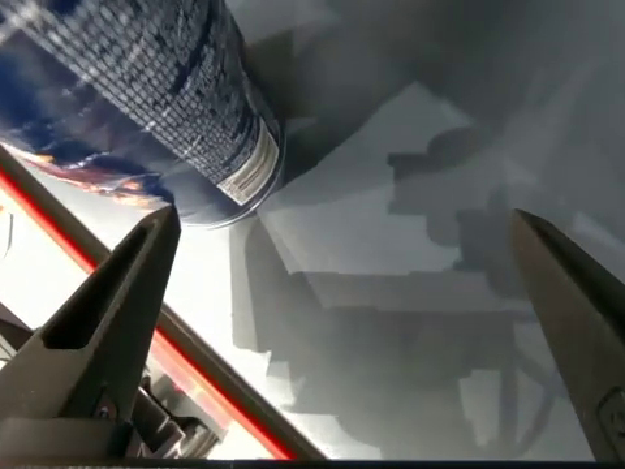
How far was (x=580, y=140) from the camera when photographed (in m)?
0.18

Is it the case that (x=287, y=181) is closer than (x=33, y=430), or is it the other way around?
(x=33, y=430)

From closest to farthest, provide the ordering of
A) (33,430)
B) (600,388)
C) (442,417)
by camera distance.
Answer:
(33,430) < (600,388) < (442,417)

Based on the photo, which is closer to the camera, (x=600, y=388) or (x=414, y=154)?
(x=600, y=388)

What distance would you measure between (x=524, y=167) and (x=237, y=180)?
11.8 cm

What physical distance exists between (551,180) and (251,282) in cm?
13.0

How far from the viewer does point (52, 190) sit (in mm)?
181

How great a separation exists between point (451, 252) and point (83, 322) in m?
0.13

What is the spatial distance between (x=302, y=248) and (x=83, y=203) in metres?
0.10

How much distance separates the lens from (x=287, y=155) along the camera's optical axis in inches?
7.05

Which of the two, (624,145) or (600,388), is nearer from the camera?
(600,388)

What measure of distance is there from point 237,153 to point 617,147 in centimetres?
15.8

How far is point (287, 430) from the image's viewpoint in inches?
6.47

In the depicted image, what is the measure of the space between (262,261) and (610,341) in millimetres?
121

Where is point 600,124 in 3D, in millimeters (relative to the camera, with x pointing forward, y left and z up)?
(178, -122, 47)

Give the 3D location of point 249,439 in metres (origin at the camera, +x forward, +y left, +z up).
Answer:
(0.168, 0.025, -0.081)

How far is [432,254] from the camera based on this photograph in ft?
0.56

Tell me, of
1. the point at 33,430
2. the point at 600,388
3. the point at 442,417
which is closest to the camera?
the point at 33,430

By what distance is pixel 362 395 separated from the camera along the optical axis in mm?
164

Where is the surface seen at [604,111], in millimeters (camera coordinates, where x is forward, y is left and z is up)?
(178, -124, 52)

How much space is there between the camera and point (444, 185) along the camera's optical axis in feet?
0.57

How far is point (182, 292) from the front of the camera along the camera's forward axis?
0.566ft

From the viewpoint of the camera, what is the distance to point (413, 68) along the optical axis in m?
0.18
